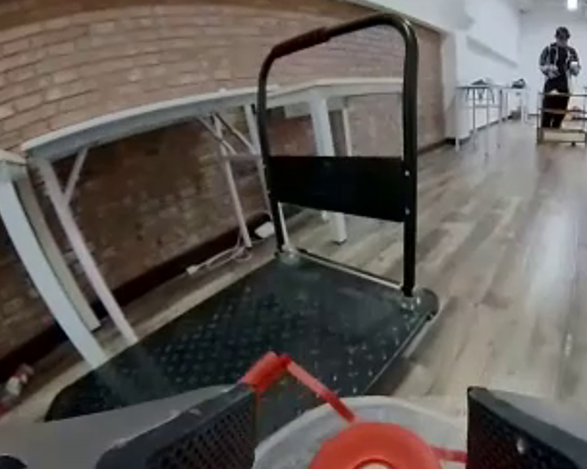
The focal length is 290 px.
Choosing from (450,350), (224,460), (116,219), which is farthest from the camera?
(116,219)

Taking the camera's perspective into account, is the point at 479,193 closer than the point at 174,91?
No

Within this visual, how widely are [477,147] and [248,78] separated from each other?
9.363 feet

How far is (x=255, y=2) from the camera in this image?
1456 mm

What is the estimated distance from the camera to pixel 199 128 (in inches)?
56.40

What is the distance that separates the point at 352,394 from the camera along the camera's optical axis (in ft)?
1.601

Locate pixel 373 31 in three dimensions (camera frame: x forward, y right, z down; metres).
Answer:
(2.125, 0.606, -1.715)

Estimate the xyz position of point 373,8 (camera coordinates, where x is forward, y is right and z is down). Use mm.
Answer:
(2031, 583, -1885)

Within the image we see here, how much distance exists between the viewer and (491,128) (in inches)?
162.59

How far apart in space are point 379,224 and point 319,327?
99.3 centimetres

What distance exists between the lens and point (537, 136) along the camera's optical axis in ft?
9.723

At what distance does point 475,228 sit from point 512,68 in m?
5.757

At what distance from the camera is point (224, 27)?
139.2 centimetres

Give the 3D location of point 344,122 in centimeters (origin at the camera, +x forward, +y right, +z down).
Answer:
(194.3, 33.7, -78.2)

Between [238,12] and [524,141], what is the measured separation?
3.721m

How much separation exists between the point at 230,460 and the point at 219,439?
0.49 inches

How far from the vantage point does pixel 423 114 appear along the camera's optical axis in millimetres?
2895

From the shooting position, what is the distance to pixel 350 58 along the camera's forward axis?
2.020 metres

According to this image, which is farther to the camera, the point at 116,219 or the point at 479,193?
the point at 479,193

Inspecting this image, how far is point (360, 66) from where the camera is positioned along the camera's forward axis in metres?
2.106

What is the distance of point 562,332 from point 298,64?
1938 millimetres

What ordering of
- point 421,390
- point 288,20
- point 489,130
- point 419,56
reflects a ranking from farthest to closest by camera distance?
point 489,130 → point 419,56 → point 288,20 → point 421,390

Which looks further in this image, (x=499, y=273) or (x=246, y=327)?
(x=499, y=273)
